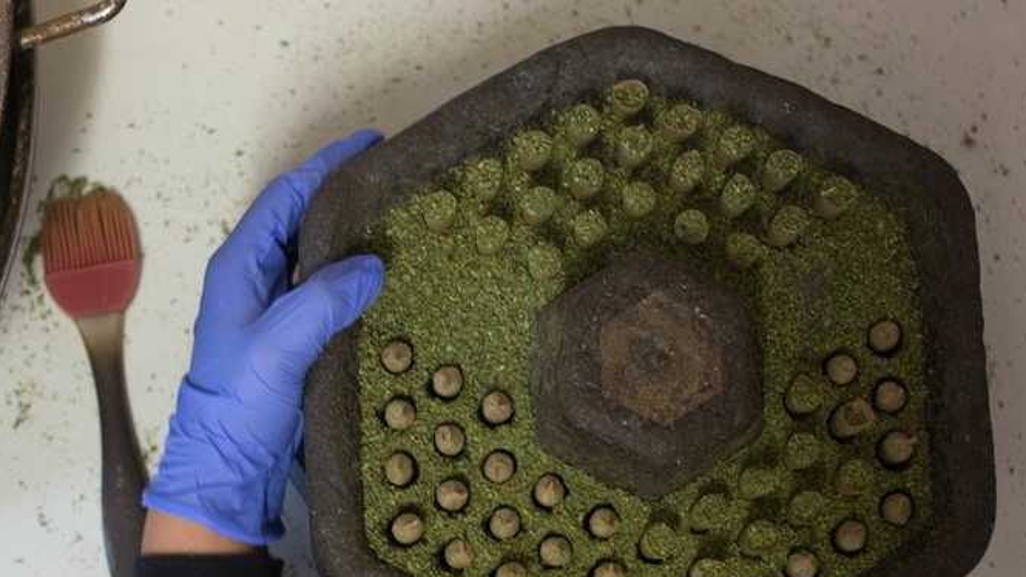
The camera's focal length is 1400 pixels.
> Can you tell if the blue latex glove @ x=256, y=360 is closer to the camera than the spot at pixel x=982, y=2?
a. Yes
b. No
a.
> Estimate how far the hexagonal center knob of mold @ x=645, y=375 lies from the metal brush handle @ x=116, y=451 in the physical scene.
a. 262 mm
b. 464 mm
a.
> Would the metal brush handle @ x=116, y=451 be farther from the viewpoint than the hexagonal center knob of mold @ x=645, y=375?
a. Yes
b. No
a.
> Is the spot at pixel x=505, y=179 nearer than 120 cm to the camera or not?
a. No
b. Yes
b.
